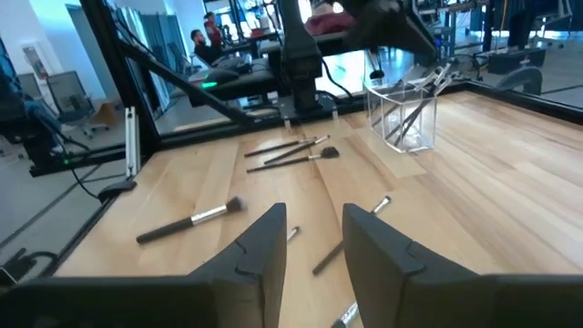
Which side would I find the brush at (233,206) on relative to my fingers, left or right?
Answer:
left
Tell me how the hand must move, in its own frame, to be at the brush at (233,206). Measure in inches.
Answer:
left 3.3, down 5.0, forward 9.7
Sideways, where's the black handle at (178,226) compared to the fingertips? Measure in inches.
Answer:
left 5.8
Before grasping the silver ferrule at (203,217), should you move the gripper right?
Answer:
no
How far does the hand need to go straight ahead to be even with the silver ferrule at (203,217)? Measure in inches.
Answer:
9.2
